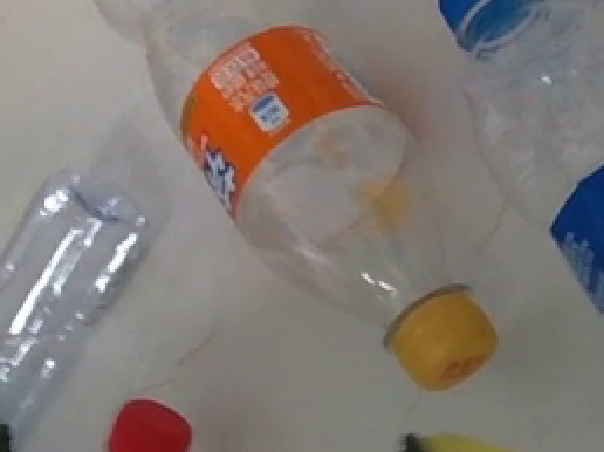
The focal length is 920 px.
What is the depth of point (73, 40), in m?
0.534
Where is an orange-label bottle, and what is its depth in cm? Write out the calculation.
Position in the image: (272, 83)
Endpoints: (195, 160), (329, 54)
Size in the image = sqrt((329 - 195)^2 + (160 - 54)^2) = 171 px
Actual size: about 6.2 cm
Depth = focal length * actual size / size in the image = 920 * 6.2 / 171 = 33.4 cm
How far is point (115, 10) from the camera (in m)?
0.416
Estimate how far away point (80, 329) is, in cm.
45.4
